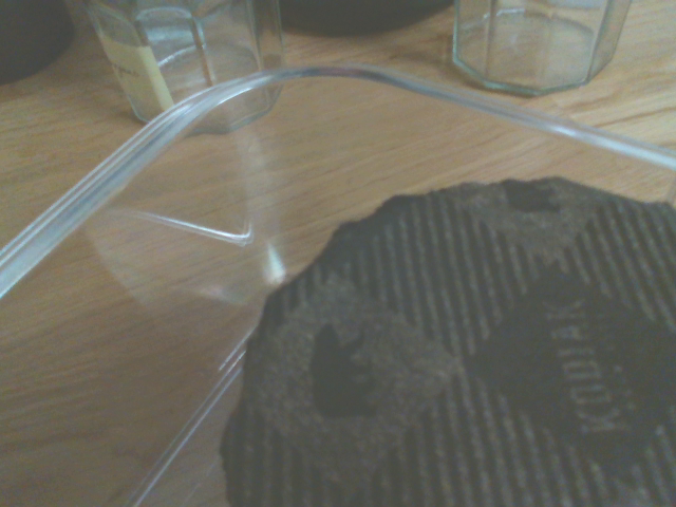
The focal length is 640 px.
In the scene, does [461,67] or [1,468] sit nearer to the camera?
[1,468]

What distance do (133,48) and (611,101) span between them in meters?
0.195

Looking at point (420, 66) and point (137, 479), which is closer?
point (137, 479)

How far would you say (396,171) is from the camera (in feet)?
0.769

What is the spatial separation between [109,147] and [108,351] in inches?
4.04

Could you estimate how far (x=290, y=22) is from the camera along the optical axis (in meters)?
0.326

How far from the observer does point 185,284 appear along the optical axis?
0.738 feet

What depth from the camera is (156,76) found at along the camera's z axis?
25.6cm

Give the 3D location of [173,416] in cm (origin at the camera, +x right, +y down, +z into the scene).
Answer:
(-5.0, 5.1, 19.5)

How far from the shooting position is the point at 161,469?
18.5 cm

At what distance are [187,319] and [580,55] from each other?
19.0 centimetres

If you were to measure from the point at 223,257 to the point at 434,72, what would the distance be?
0.134 metres

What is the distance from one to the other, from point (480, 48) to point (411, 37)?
0.150ft

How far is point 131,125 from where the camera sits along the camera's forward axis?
28.3 centimetres

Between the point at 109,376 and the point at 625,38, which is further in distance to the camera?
the point at 625,38

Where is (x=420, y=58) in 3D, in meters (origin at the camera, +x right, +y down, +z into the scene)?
(0.038, -0.089, 0.301)

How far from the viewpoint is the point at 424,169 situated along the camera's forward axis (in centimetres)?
22.9

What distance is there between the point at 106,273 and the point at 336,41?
16.1cm

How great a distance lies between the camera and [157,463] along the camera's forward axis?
186 millimetres

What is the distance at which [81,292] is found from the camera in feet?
0.738

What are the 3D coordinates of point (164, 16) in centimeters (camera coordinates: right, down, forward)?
(-6.4, -8.4, 23.5)
